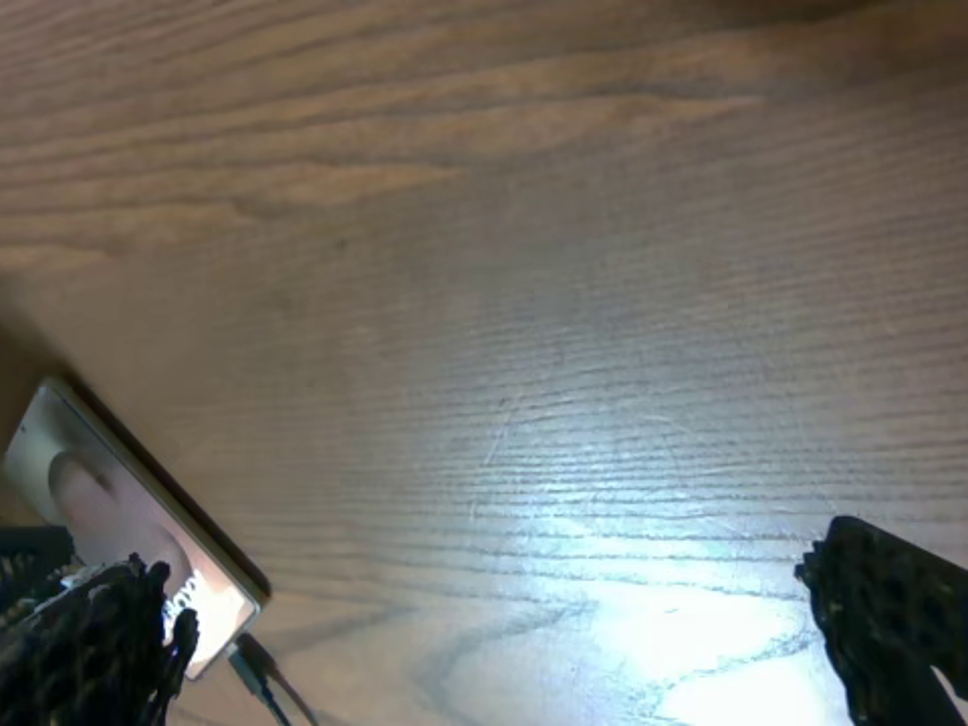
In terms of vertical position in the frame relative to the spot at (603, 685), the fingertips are further up.
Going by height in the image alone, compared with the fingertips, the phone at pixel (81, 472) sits higher.
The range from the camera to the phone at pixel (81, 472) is 33.3 centimetres.
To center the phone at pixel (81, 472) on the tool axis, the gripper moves 19.7 centimetres to the left and 12.0 centimetres down.
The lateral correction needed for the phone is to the left.
